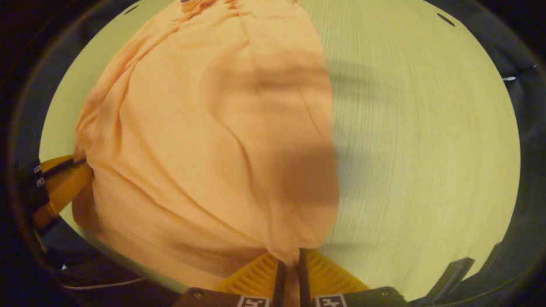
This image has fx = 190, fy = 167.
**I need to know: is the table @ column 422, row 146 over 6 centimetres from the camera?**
Yes.

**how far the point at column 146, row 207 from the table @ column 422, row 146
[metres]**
Approx. 0.244 metres.

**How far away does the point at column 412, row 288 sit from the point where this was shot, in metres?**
Approx. 0.102 metres.

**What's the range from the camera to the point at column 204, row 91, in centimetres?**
Approx. 13.1 centimetres.

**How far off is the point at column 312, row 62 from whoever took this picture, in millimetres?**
Approx. 132 millimetres.

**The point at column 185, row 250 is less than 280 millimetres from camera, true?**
Yes.

